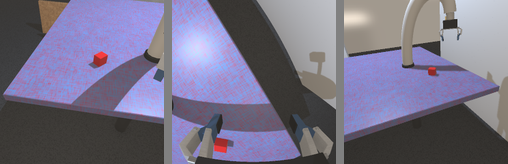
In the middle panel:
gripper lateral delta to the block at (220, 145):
Left: 10.5 centimeters
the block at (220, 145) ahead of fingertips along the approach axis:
11.5 centimeters
